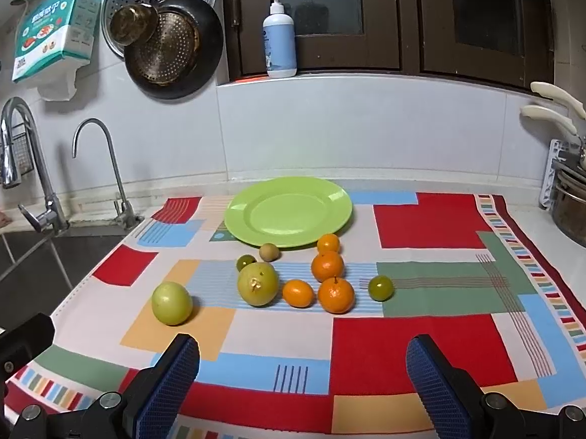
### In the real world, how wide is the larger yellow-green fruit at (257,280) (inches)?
Around 1.8 inches

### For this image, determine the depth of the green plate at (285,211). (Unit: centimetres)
Around 55.5 centimetres

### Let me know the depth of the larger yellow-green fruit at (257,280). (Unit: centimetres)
Around 33.8 centimetres

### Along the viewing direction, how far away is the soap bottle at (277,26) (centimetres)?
Around 47.1 centimetres

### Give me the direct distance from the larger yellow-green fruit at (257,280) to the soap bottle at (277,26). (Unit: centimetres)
Around 47.4 centimetres

